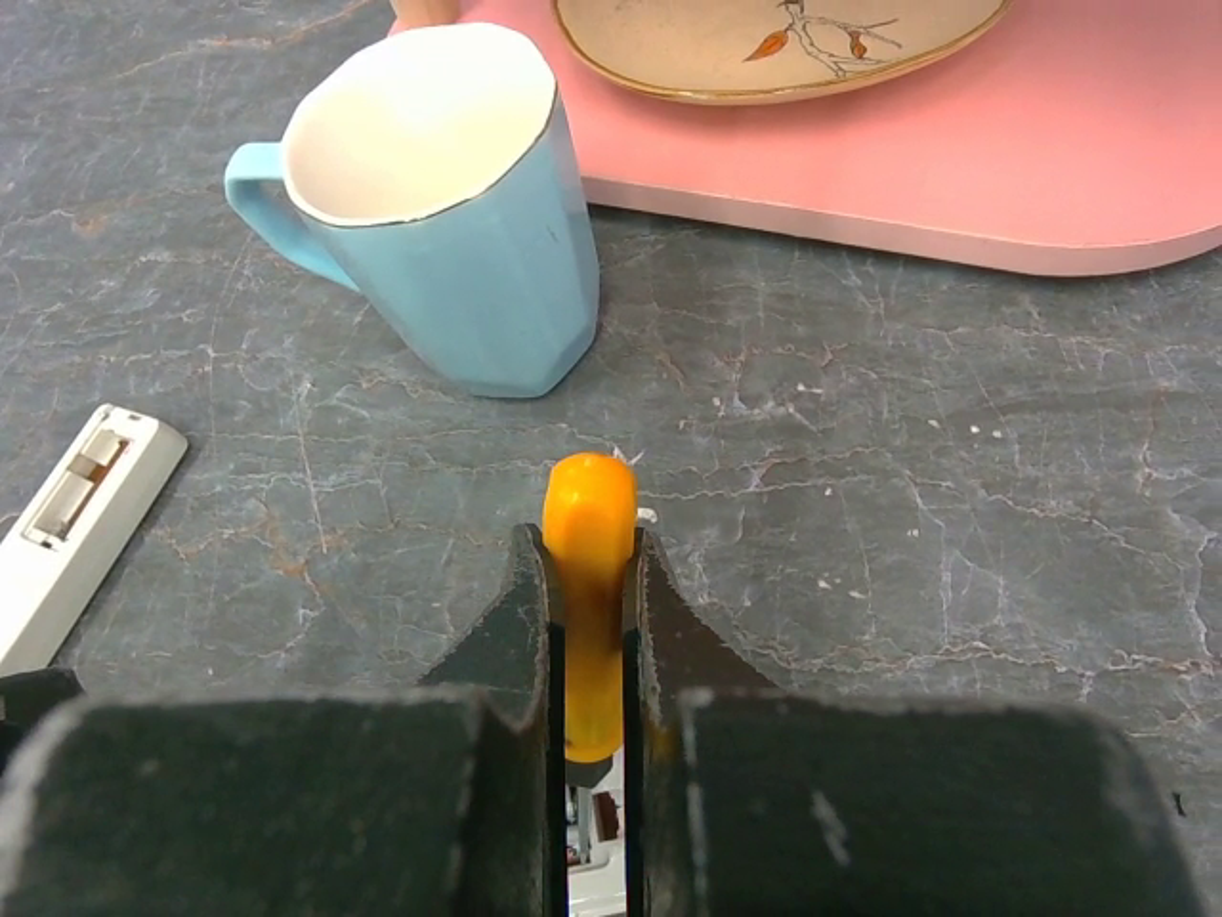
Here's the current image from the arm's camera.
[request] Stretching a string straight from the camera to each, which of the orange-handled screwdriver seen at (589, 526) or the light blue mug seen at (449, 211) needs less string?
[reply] The orange-handled screwdriver.
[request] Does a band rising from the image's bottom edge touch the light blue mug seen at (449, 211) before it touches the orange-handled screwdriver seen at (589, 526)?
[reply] No.
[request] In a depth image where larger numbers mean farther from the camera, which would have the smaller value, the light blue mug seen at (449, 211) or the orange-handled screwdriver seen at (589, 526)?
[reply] The orange-handled screwdriver.
